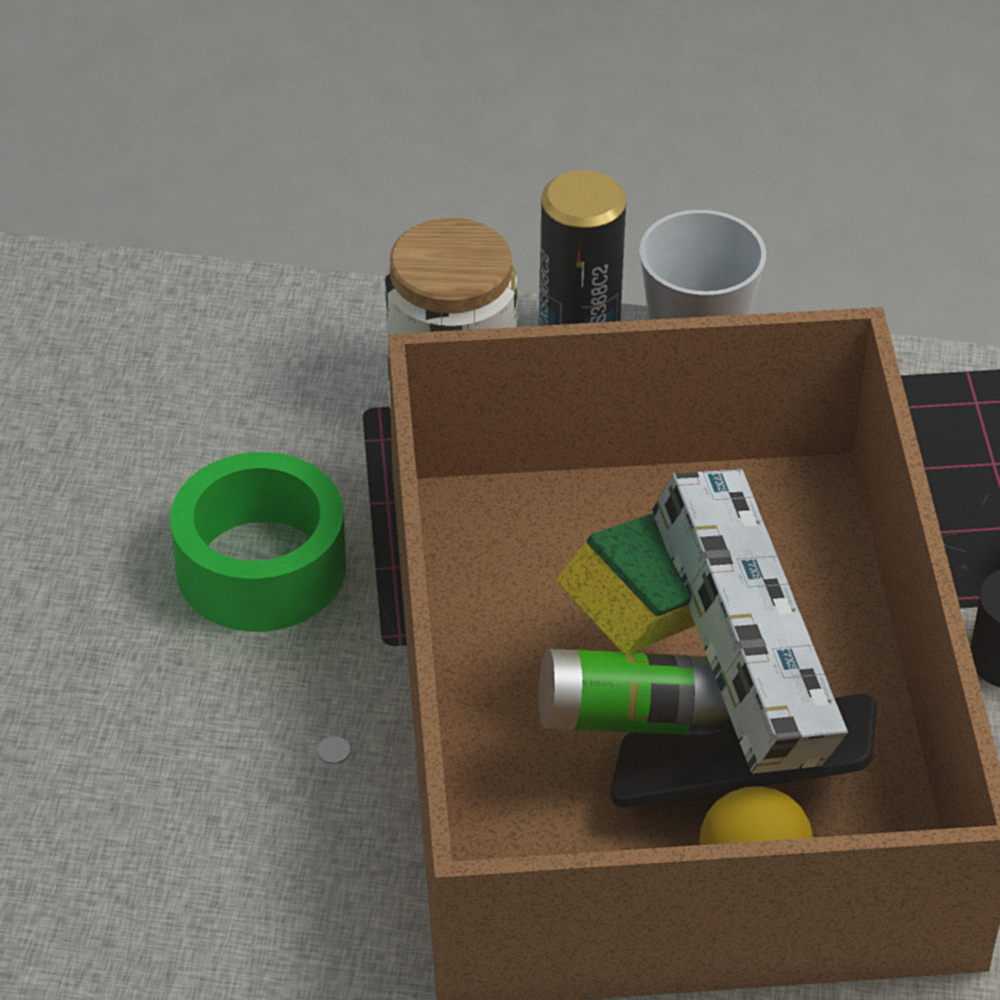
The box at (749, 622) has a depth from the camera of 1.60 m.
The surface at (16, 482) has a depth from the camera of 1.85 m.
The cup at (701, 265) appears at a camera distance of 1.92 m.
